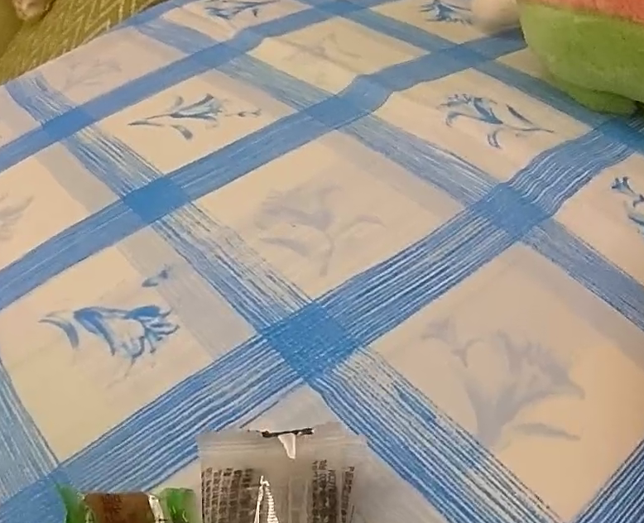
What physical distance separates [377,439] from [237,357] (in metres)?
0.06

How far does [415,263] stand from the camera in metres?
0.24

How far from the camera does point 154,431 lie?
0.636 feet

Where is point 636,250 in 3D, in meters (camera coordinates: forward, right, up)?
(0.246, 0.136, 0.011)

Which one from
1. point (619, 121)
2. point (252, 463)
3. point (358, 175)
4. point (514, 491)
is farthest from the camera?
point (619, 121)

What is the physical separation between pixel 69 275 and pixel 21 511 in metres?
0.11

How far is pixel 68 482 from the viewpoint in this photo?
18.0cm

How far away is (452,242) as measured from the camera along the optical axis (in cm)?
25.3

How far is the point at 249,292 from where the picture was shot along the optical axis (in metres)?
0.24

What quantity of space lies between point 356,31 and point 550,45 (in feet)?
0.49

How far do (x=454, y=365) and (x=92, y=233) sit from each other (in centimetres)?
17.1

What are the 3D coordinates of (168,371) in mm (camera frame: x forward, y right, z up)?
(212, -54, -38)

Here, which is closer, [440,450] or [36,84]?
[440,450]

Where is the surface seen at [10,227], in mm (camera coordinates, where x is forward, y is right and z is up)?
(283, -154, 23)

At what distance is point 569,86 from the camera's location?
0.33 metres

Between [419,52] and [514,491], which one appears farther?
[419,52]

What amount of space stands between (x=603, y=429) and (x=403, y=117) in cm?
19.6

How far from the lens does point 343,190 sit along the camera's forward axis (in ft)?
0.92

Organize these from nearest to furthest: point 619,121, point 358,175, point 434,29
point 358,175 → point 619,121 → point 434,29

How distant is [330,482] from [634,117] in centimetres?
29.6

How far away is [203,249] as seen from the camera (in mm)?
258

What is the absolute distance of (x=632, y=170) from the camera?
287mm

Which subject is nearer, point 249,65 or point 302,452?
point 302,452
